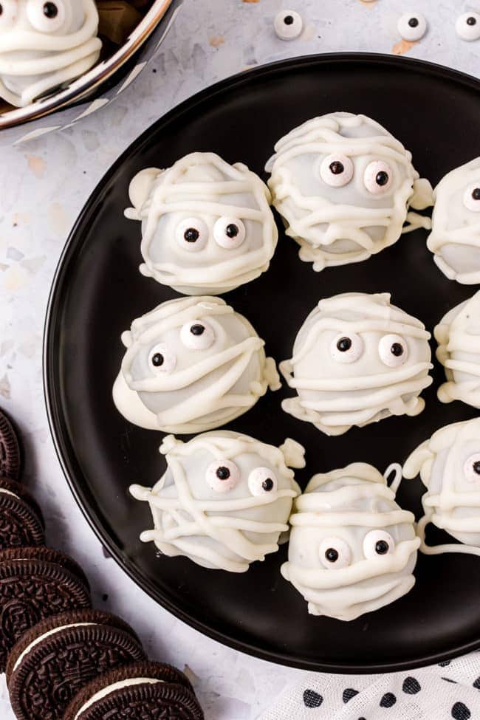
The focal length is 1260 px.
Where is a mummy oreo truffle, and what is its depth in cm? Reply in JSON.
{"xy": [221, 498], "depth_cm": 36.2}
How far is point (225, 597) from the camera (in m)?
0.38
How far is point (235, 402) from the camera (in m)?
0.37
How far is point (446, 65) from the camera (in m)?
0.39
